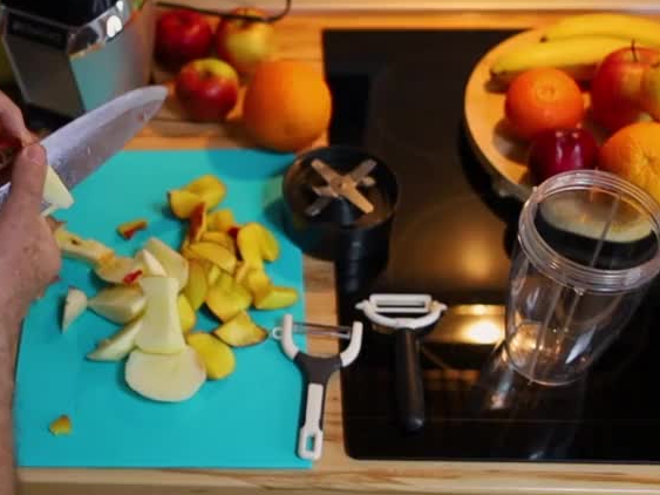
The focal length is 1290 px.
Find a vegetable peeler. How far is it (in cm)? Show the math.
Pixel: (315, 374)
Opposite edges: (308, 459), (320, 325)
Apparent size = √((320 - 308)² + (459 - 325)²) = 135 px
Physical size ≈ 10.5 cm
Depth = focal length × physical size / apparent size = 1290 × 10.5 / 135 = 100.3 cm
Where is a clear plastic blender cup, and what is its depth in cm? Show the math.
Pixel: (580, 272)
Opposite edges: (533, 380), (619, 177)
Apparent size = √((619 - 533)² + (380 - 177)²) = 220 px
Physical size ≈ 17.7 cm
Depth = focal length × physical size / apparent size = 1290 × 17.7 / 220 = 103.8 cm
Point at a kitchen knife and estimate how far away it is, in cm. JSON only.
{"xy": [63, 160], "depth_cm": 107.3}
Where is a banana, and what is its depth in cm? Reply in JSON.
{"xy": [619, 29], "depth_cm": 119.7}
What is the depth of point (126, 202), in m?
1.15
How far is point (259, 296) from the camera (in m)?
1.06
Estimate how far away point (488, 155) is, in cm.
114.1
